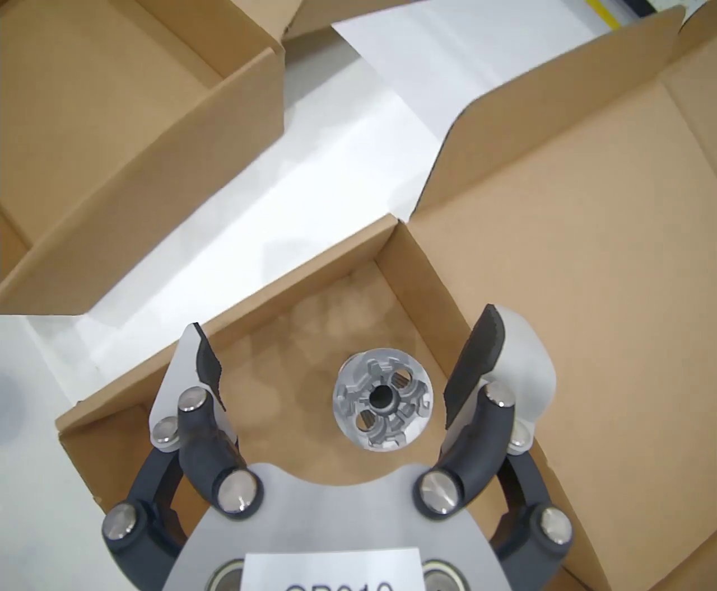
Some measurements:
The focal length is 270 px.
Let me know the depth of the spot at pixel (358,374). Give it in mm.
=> 155 mm or so.
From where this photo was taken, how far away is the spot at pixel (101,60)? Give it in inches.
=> 8.3 in from the camera.
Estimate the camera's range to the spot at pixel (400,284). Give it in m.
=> I'd estimate 0.195 m.
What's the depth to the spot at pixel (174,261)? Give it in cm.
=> It's about 20.4 cm away.
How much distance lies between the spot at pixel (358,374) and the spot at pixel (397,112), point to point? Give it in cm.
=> Somewhere around 22.4 cm.
